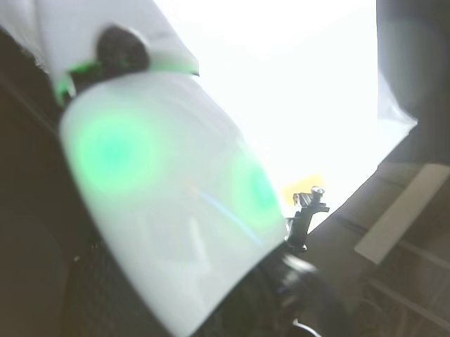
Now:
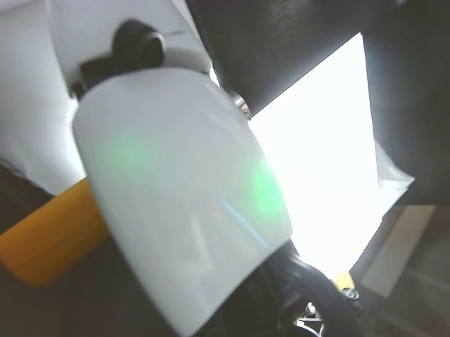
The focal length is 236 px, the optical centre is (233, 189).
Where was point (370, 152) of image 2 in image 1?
[371, 81]
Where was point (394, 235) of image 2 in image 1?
[395, 206]
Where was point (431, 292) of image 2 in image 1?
[422, 262]
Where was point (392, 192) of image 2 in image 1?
[393, 135]
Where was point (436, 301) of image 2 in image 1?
[425, 270]
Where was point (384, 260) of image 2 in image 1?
[382, 229]
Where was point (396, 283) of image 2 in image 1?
[390, 251]
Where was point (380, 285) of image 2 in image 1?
[373, 252]
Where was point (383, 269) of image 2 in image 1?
[379, 237]
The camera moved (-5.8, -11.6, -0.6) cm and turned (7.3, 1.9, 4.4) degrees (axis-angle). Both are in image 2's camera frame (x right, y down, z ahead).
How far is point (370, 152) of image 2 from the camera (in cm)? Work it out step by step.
In image 1: (371, 81)
Lens distortion: too large to triangulate
Depth by eye: about 58.2 cm
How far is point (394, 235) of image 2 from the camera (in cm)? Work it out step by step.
In image 1: (395, 206)
Lens distortion: too large to triangulate
Depth by eye: about 209.5 cm
